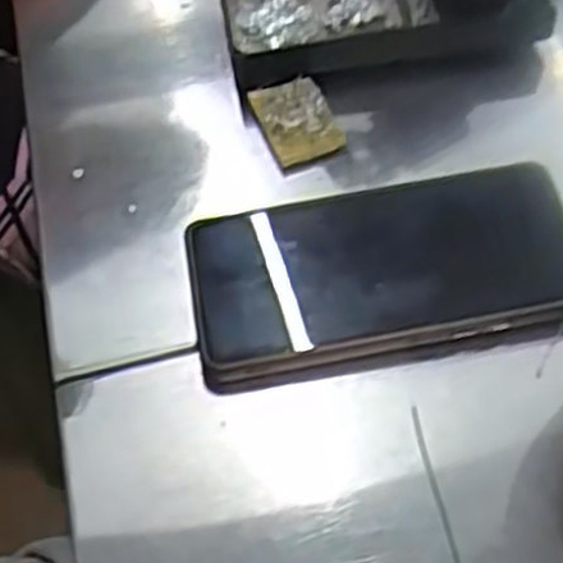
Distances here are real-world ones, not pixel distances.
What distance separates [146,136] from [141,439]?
1.330 ft

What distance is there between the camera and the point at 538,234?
38.8cm

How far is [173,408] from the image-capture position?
1.251ft

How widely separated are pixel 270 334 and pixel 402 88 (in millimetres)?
177

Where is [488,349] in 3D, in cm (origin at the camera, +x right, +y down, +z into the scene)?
(8.7, 2.9, 38.9)

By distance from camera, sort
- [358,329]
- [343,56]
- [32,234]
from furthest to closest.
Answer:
[32,234] → [343,56] → [358,329]

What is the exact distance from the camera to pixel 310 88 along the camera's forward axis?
46.5 cm

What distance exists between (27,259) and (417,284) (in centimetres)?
40.5

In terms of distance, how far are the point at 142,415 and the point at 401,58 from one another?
0.227 m

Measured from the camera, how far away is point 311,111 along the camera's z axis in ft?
1.483

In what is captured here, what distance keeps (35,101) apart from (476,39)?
0.359 meters

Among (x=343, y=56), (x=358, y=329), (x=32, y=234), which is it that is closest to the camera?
(x=358, y=329)

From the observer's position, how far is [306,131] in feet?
1.470

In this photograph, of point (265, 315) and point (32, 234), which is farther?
point (32, 234)

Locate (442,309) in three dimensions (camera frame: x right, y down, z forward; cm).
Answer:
(6.5, 1.1, 37.5)

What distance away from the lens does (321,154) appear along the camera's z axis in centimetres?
44.6

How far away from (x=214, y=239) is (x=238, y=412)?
0.077 meters

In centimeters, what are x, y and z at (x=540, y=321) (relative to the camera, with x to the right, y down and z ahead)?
(10.7, 1.7, 37.9)

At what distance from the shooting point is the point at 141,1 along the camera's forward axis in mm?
524

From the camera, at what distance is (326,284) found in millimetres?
388

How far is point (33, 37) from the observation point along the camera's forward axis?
0.610 meters

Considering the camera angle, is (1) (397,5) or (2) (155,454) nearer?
(2) (155,454)

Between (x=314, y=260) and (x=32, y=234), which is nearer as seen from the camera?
(x=314, y=260)
